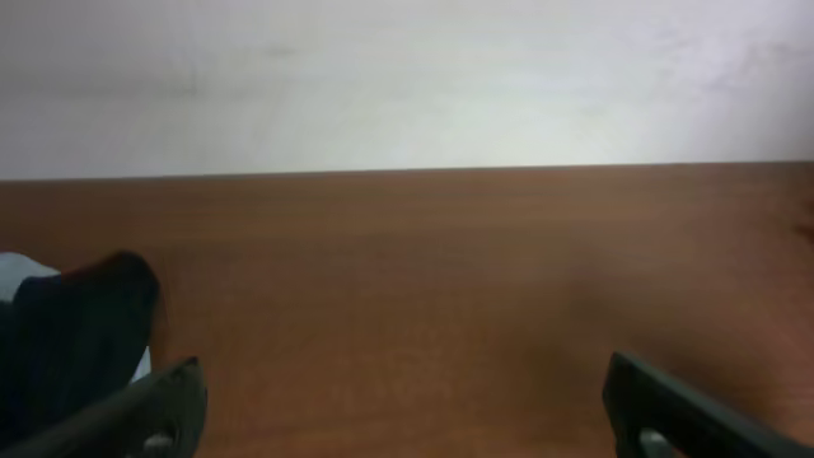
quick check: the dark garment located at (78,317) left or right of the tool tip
Pretty sure it's left.
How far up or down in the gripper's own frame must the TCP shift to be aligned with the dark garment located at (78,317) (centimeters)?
Shift 14.1 cm down.
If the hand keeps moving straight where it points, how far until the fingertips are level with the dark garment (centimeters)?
Around 20.0 cm forward.
